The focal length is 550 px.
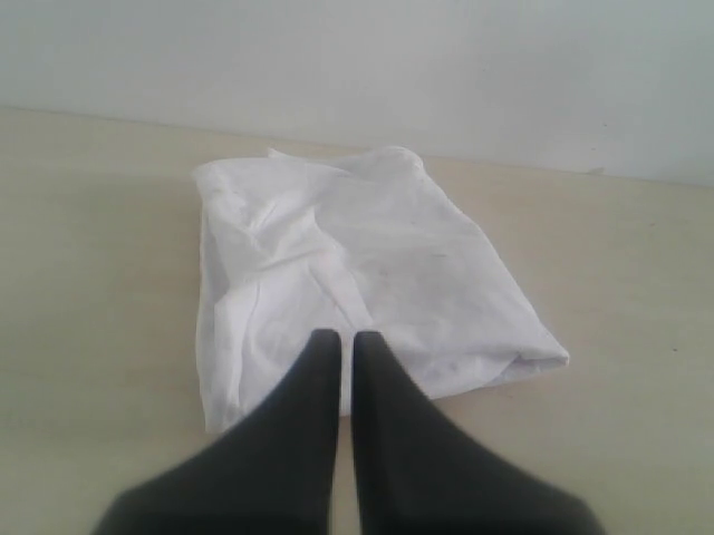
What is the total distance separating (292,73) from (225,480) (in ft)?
1.939

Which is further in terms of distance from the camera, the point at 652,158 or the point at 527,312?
the point at 652,158

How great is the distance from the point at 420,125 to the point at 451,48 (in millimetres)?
96

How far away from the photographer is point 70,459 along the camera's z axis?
0.952ft

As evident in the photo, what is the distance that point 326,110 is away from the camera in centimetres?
64.3

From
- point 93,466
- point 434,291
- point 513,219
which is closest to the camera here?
point 93,466

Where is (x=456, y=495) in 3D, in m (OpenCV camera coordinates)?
(0.011, 0.028, 0.062)

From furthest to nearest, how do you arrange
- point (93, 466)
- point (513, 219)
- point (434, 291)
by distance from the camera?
1. point (513, 219)
2. point (434, 291)
3. point (93, 466)

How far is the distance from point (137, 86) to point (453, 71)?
352 millimetres

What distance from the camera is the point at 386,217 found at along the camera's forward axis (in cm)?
49.3

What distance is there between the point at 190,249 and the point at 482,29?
15.08 inches

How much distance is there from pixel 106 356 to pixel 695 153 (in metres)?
0.706

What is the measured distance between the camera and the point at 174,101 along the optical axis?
62.7 cm

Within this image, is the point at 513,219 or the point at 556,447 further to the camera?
the point at 513,219

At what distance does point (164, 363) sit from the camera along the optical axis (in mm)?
349

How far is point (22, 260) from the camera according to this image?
42.5cm

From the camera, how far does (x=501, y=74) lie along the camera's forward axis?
2.046 feet

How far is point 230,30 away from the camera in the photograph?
1.893 feet

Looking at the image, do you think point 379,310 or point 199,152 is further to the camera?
point 199,152

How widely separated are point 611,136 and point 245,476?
715 mm

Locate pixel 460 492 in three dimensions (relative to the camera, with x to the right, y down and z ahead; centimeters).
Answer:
(1.2, 2.8, 6.3)

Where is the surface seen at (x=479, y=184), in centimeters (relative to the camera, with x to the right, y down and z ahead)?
(14.6, -6.9, 64.7)

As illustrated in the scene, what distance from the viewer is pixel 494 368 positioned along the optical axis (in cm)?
37.1
